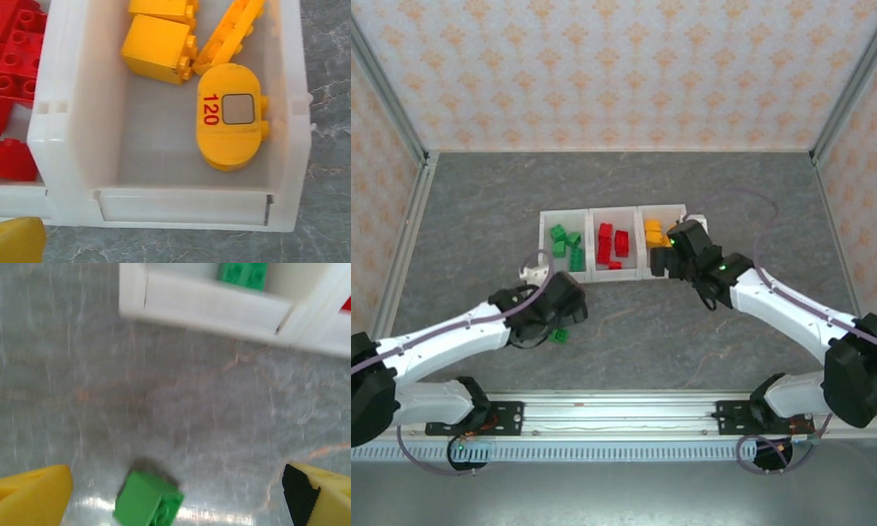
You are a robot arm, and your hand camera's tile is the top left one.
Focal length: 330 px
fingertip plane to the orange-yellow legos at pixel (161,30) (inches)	5.8
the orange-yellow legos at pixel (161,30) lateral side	left
